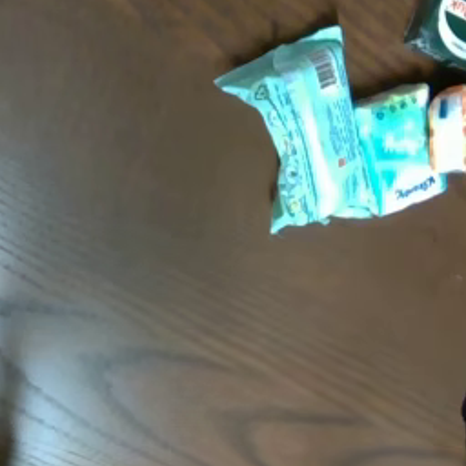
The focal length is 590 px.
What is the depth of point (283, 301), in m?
0.412
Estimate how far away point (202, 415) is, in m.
0.417
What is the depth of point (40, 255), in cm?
37.4
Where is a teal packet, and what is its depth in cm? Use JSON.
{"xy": [293, 82], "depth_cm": 34.6}
